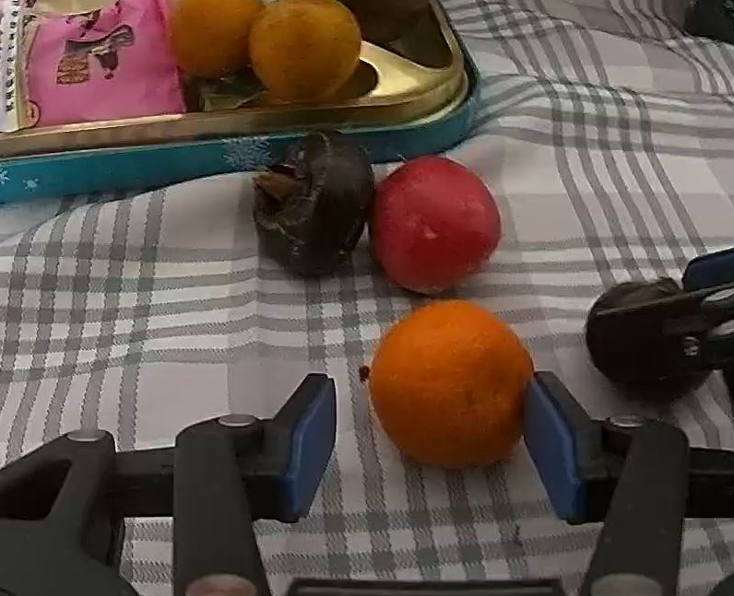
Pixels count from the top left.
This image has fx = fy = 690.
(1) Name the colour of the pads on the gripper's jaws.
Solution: Dark blue
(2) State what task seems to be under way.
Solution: The gripper seems to be about to pick up the orange fruit.
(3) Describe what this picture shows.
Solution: A gripper with two open jaws is around an orange fruit on a grey and white checked cloth, with a red round item, dark purplish round items and a tray holding more fruit and a pink packet nearby.
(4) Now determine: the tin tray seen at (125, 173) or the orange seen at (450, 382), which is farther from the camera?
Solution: The tin tray.
